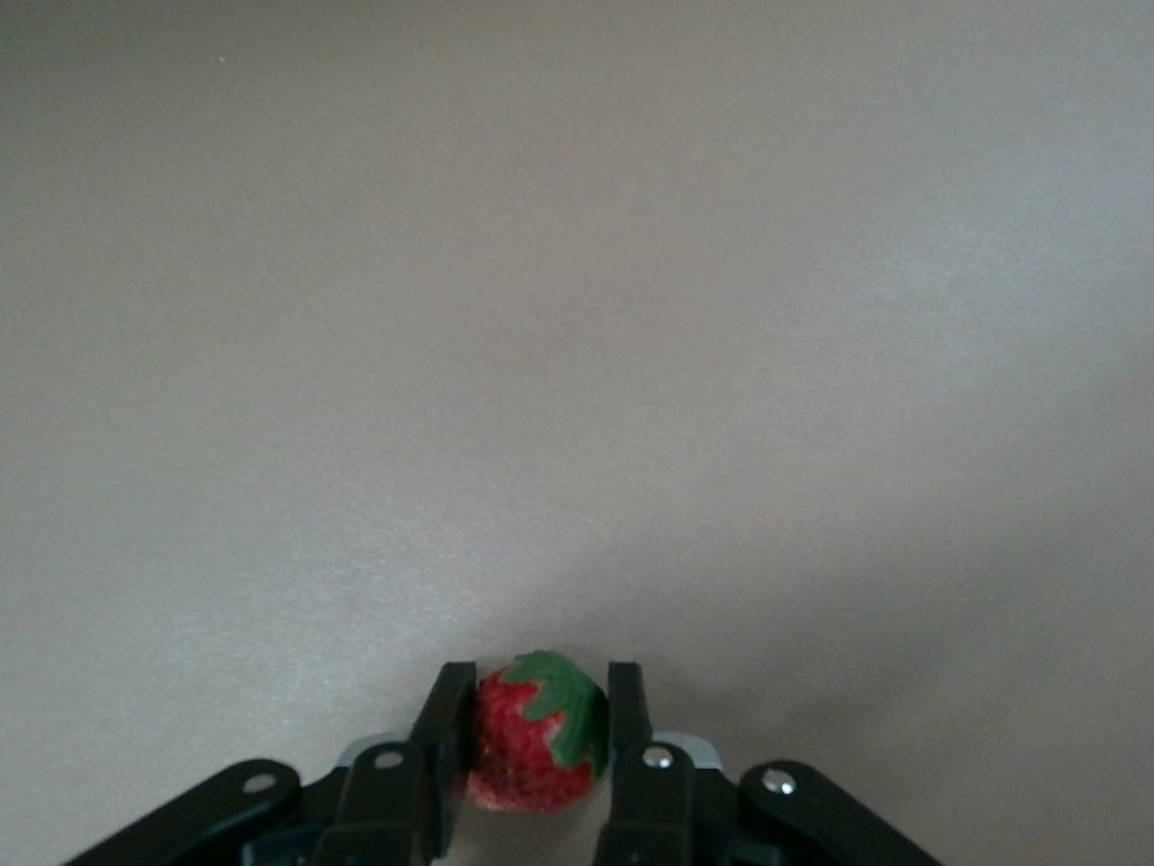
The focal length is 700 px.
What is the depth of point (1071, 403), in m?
0.195
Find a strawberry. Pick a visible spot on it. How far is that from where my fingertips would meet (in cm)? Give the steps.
Where the fingertips would meet: at (538, 705), depth ≈ 16.4 cm
Strawberry: at (538, 713), depth ≈ 13.9 cm
Forward = object depth − fingertip depth = 13.9 − 16.4 = -2.5 cm
Right of the fingertips ≈ 0.1 cm
Down from the fingertips ≈ -0.8 cm
Straight-line distance = √(forward² + right² + down²) = √((-2.5)² + 0.1² + (-0.8)²) = 2.6 cm
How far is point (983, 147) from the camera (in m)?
0.219
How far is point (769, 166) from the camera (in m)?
0.212
